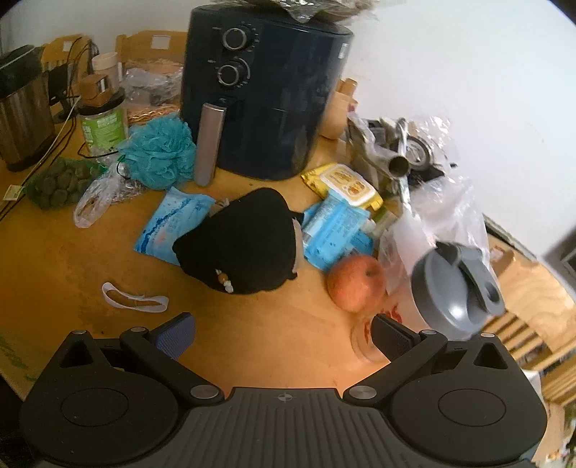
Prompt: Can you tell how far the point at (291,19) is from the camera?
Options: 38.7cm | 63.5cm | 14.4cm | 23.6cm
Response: 23.6cm

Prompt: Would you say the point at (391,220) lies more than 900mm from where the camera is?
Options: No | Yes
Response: No

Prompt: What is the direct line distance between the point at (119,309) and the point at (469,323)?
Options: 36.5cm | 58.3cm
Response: 36.5cm

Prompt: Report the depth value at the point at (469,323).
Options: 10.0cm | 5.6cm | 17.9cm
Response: 17.9cm

